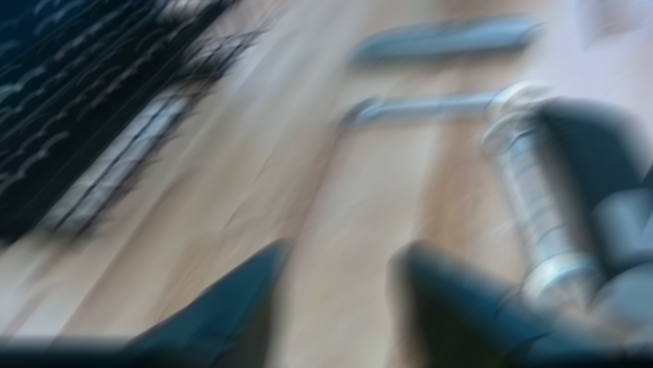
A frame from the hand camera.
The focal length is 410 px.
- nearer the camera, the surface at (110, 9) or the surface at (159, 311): the surface at (159, 311)
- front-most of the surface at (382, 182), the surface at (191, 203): the surface at (382, 182)
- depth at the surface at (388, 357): 7 in
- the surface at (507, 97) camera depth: 11 in
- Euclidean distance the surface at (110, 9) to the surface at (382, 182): 14 in
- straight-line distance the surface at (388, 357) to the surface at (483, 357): 5 in
